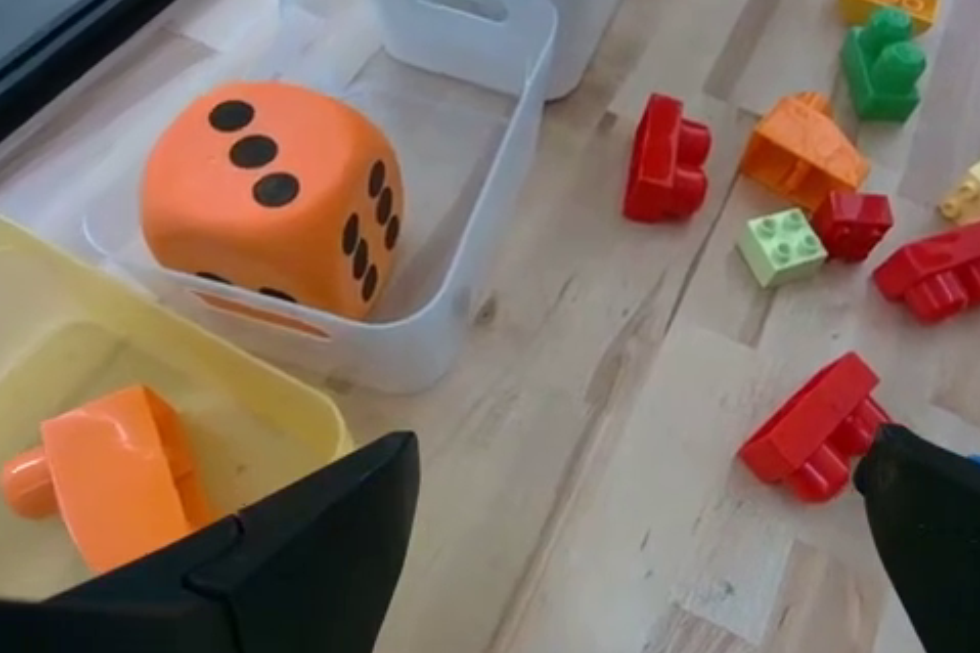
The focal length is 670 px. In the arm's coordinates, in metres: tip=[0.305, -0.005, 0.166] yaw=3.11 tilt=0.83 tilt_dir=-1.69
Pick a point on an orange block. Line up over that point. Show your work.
Orange block: pixel (111, 473)
Where the gripper would land: (564, 591)
Offset right in the image ~ -0.173 m
Offset up in the image ~ 0.036 m
Image right, in the arm's axes = (cos(yaw), sin(yaw)) = (cos(3.11), sin(3.11)) = (-1.000, 0.032)
Image up, in the arm's axes = (-sin(yaw), cos(yaw)) = (-0.032, -1.000)
Move = offset right * image right + offset up * image up = -0.173 * (-1.000, 0.032) + 0.036 * (-0.032, -1.000) = (0.172, -0.042) m
New position = tip + move = (0.305, -0.005) + (0.172, -0.042) = (0.477, -0.047) m
Length of the move = sqrt(0.172**2 + (-0.042)**2) = 0.177 m
Lined up before moving (within 0.02 m)? 0.177 >= 0.02, so no
